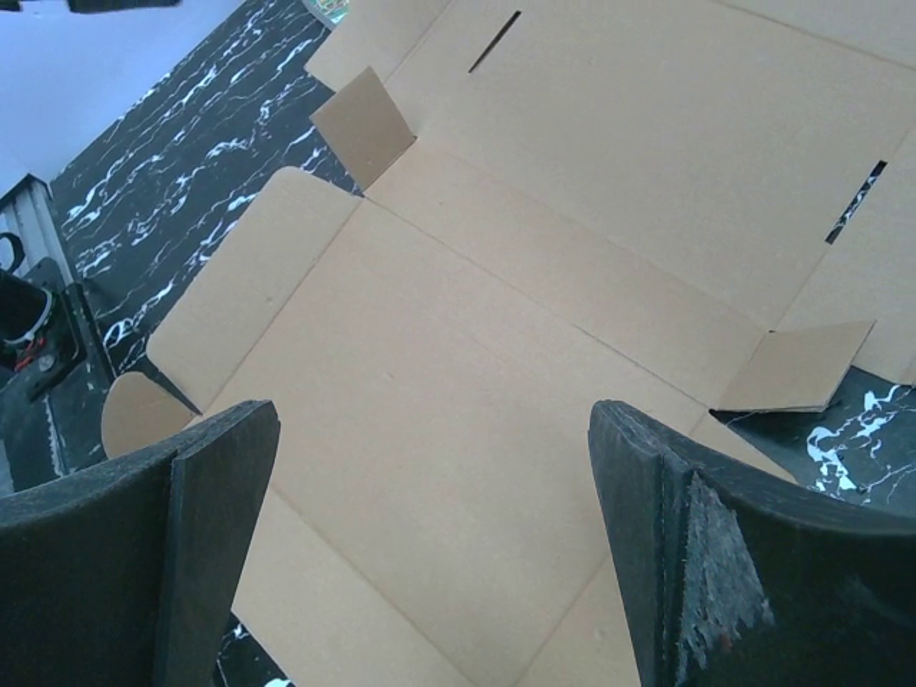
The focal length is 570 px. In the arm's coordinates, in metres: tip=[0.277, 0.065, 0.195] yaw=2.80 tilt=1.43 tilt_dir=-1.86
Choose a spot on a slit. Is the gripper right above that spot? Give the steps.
Slit: pixel (501, 35)
Spot straight below the gripper: (565, 539)
Gap right in the image ≈ 0.008 m, after correcting for the viewing angle (in raw pixels, the point is left of the landing spot)
Gap up in the image ≈ 0.337 m
Image right, in the arm's axes = (cos(yaw), sin(yaw)) = (cos(2.80), sin(2.80)) = (-0.942, 0.335)
Image up, in the arm's axes = (-sin(yaw), cos(yaw)) = (-0.335, -0.942)
Move = gap right · image right + gap up · image up = 0.008 · (-0.942, 0.335) + 0.337 · (-0.335, -0.942) = (-0.120, -0.315) m
Goal = tip + move = (0.277, 0.065) + (-0.120, -0.315) = (0.157, -0.250) m
Length of the move = √((-0.120)² + (-0.315)²) = 0.337 m
Lined up (within 0.02 m)? 0.337 ≥ 0.02, so no
